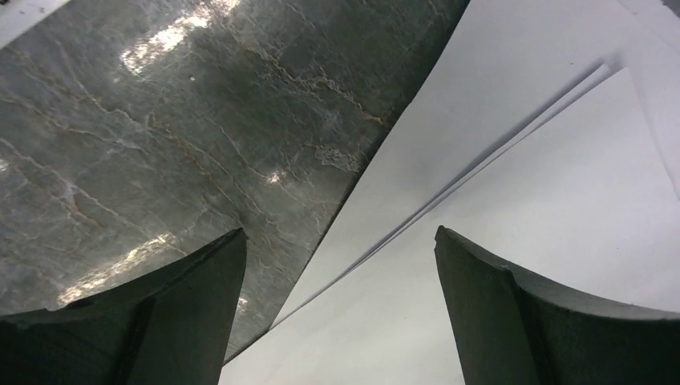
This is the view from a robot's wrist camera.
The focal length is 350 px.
The estimated depth of the point at 439,305 from the camera is 20.4 cm.
The estimated depth of the point at 233,358 from the camera is 20.7 cm.
The estimated depth of the point at 568,74 from the camera is 13.5 cm.
The estimated depth of the point at 271,247 from the camera is 16.3 cm.
The estimated depth of the point at 535,54 from the camera is 12.8 cm.
